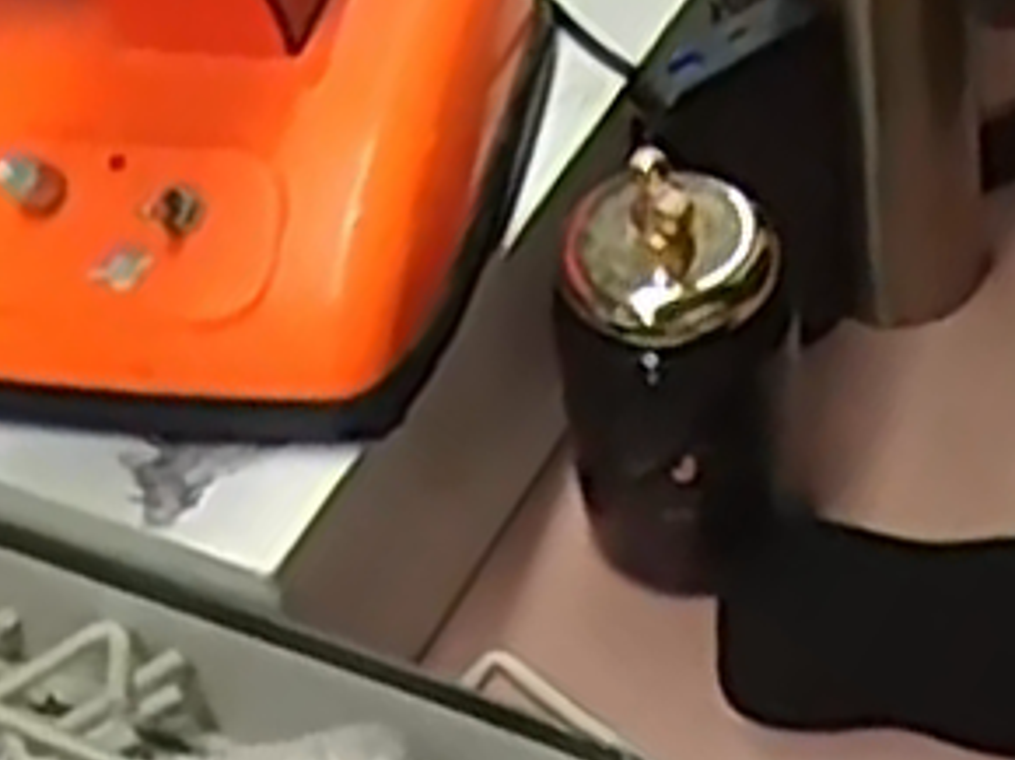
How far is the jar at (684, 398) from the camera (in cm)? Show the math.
Edge pixels: (657, 145), (657, 593)
True span ≈ 14.4 cm
Span in pixels = 593 − 145 = 448 px
Focal length ≈ 2280 px
Depth = focal length × true span ÷ span in pixels = 2280 × 14.4 ÷ 448 = 73.3 cm
